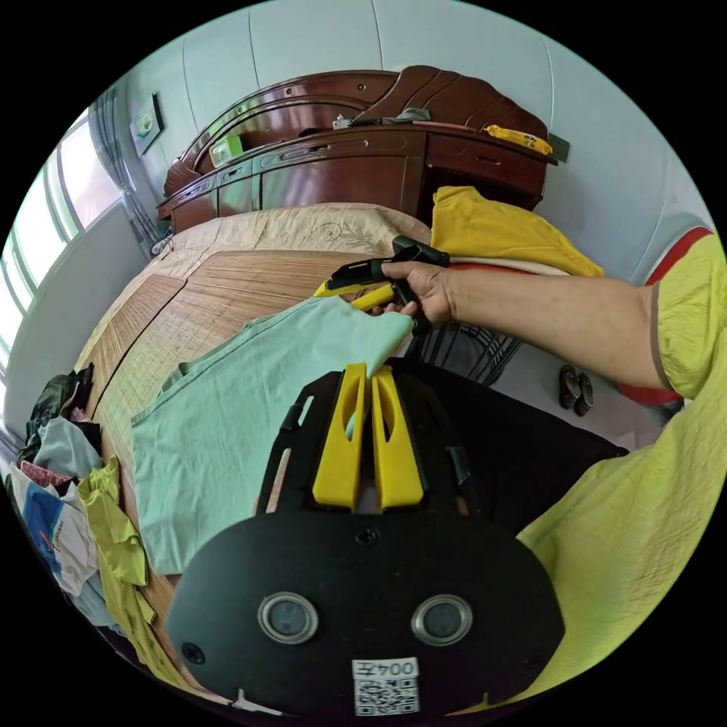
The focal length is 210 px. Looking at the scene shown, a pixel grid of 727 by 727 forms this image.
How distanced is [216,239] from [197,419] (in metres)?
1.682

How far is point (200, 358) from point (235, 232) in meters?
1.272

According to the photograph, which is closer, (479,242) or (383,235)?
(479,242)

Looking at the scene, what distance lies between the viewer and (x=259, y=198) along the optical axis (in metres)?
1.204

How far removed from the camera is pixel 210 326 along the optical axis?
2.624 ft

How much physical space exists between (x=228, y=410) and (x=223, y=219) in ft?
6.180

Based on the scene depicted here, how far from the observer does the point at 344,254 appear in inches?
37.17

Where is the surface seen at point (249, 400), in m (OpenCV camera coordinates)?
(-0.335, 0.086, 0.543)

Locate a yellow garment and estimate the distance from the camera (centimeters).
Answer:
(500, 227), 67.1 centimeters

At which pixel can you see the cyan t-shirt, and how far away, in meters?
(227,424), 0.515 meters

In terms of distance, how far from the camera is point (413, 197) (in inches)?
36.58

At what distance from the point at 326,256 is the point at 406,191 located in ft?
1.957

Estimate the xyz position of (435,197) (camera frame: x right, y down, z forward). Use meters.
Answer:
(0.335, -0.857, 0.818)

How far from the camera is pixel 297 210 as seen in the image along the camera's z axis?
1.101 m

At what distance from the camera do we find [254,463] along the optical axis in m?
0.447

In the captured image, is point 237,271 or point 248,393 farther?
point 237,271

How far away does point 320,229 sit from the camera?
1043 mm

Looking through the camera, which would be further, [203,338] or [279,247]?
[279,247]

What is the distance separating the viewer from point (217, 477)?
17.27 inches

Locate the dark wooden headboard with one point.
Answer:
(356, 151)
